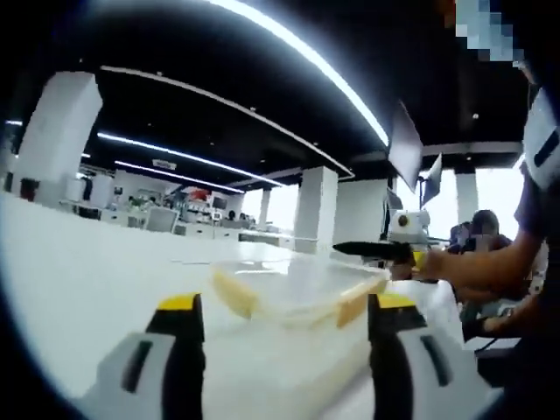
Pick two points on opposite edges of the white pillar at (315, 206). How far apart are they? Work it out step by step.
True size ≈ 103.9 cm
Endpoints: (298, 204), (335, 209)
Size in pixels = √((335 - 298)² + (209 - 204)²) = 37 px
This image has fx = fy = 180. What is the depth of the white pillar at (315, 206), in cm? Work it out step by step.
Distance = focal length × true size / size in pixels = 180 × 103.9 / 37 = 505.5 cm
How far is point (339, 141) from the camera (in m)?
3.568
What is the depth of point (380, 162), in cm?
419.3
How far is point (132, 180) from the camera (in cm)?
456.4
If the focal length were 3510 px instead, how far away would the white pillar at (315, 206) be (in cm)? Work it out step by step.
Distance = focal length × true size / size in pixels = 3510 × 103.9 / 37 = 9856.5 cm
